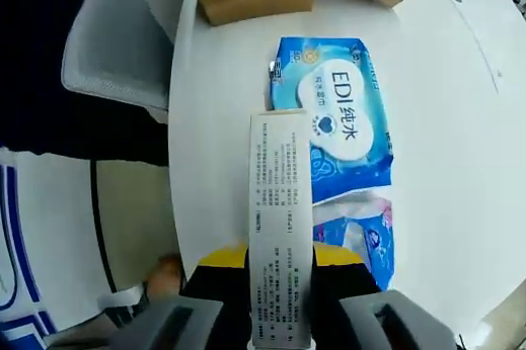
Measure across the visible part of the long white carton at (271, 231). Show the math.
Actual size ≈ 2.7 cm
Edges: (249, 231), (312, 231)
Apparent size = 312 − 249 = 63 px
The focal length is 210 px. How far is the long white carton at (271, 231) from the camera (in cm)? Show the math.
Distance from the camera = focal length × actual size / apparent size = 210 × 2.7 / 63 = 9.0 cm
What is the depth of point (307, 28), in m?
0.266
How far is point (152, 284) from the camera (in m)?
0.415
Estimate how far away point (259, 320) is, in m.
0.072
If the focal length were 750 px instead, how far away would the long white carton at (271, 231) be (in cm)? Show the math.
Distance from the camera = focal length × actual size / apparent size = 750 × 2.7 / 63 = 32.1 cm
